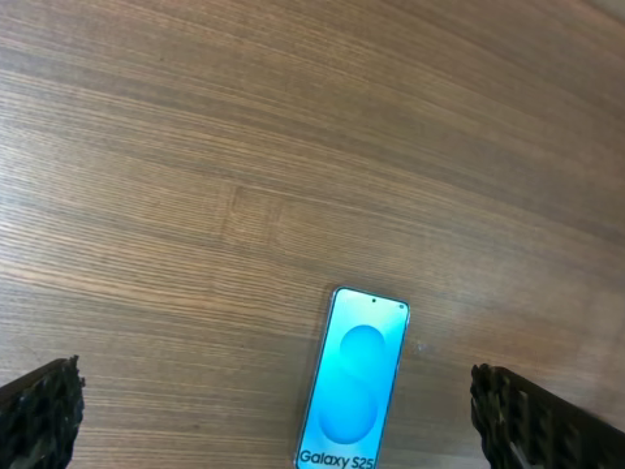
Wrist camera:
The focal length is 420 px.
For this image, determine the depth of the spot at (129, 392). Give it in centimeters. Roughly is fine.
Estimated at 28cm.
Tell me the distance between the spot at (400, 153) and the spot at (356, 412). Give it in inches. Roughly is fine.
Around 9in, point to point.
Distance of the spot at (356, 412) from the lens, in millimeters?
It's roughly 336mm from the lens.
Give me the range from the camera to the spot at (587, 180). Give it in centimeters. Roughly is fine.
About 45cm.
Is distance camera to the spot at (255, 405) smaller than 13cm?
no
